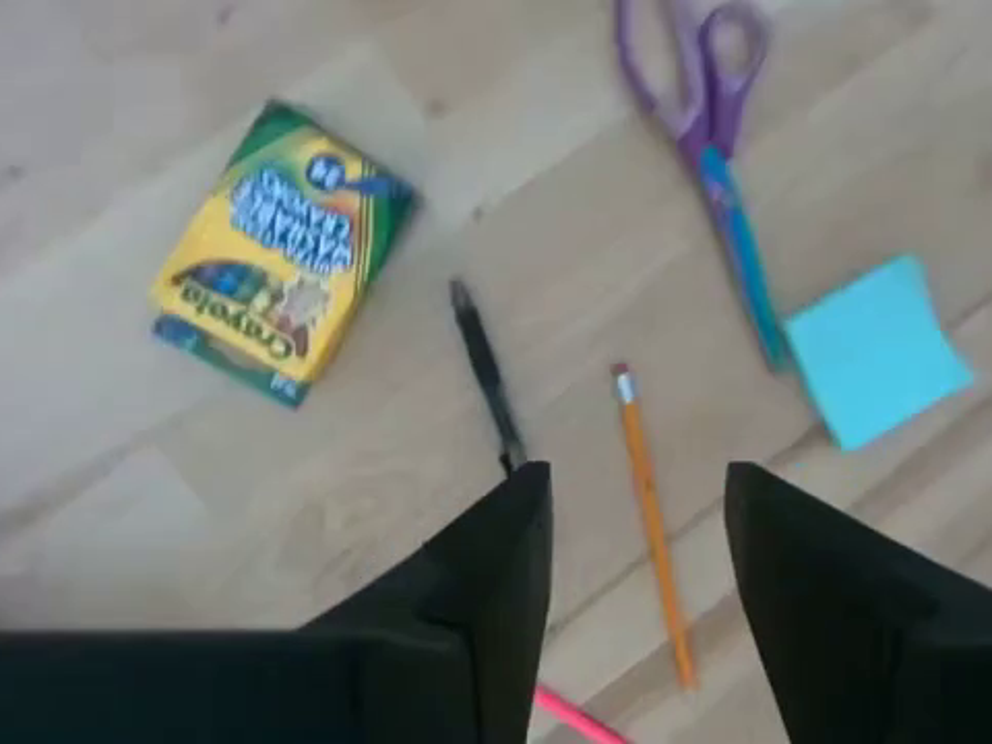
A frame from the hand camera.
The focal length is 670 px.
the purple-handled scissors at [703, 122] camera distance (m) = 0.322
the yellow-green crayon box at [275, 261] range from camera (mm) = 280
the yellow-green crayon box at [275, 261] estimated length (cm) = 11.4
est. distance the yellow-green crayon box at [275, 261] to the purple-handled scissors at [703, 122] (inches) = 8.1
